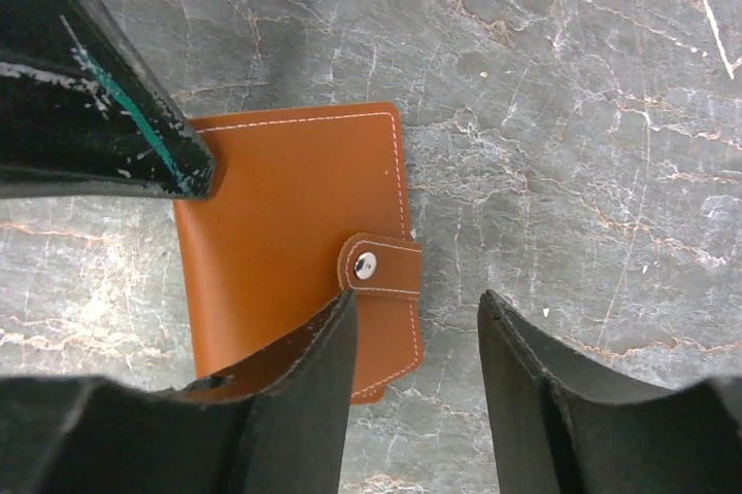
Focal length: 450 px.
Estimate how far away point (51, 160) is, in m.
0.091
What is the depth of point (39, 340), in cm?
15.4
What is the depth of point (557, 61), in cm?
20.1
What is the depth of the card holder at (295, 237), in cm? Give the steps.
Physical size ≈ 7.7 cm
Edges: (184, 268), (420, 247)
Size in pixels = √((420 - 184)² + (268 - 247)²) = 237 px
Depth = focal length · physical size / size in pixels = 450 · 7.7 / 237 = 14.6 cm
